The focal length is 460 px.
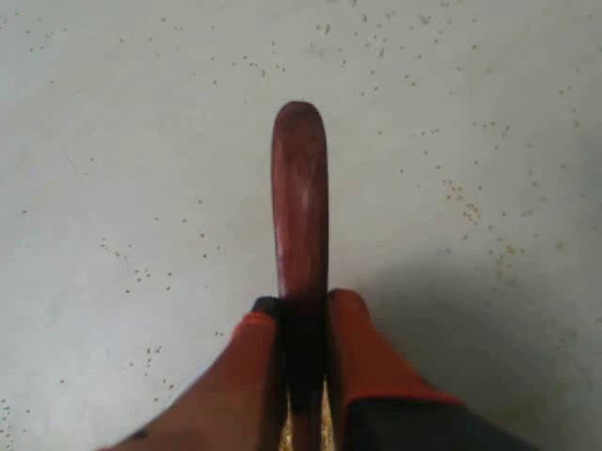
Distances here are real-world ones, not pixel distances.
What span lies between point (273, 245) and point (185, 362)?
74 mm

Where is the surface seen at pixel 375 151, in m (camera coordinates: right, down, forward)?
(0.035, -0.026, 0.217)

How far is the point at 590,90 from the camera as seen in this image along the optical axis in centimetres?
19.5

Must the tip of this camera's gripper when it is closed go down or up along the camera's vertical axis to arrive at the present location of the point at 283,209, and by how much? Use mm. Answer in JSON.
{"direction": "up", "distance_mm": 33}

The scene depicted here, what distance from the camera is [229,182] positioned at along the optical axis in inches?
9.24

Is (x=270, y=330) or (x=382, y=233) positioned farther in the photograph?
(x=382, y=233)

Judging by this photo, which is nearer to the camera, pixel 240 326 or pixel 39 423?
pixel 240 326

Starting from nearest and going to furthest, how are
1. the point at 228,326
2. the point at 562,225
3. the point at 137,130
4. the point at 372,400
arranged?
1. the point at 372,400
2. the point at 562,225
3. the point at 228,326
4. the point at 137,130

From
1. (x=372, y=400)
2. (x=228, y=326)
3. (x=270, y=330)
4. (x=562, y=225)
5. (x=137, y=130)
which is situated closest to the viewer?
(x=372, y=400)

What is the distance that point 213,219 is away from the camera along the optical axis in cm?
23.6

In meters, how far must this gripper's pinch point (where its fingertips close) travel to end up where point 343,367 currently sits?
0.036

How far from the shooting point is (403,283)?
21.0 cm

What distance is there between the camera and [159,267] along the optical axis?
0.793 feet

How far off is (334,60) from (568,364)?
16.7 cm

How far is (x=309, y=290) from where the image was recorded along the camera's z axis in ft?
0.348

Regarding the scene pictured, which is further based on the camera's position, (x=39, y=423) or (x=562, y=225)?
(x=39, y=423)

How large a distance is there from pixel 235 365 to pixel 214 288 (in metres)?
0.153

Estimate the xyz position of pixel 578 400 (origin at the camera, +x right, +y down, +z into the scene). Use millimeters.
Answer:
(113, 79, 189)

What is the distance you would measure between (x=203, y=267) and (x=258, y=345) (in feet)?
0.492

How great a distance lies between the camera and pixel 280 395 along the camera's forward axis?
10.5 centimetres

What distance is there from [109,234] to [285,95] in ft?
0.394

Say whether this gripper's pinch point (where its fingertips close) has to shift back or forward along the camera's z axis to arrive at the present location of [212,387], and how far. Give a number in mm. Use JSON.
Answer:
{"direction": "back", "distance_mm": 43}

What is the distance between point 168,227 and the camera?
242mm

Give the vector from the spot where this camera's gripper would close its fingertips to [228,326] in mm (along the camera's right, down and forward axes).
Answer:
(-37, 26, 110)

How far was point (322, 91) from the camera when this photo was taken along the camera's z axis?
22.5 centimetres

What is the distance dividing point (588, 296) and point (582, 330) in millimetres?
14

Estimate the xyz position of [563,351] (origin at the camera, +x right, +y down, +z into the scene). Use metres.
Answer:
(0.108, 0.060, 0.192)
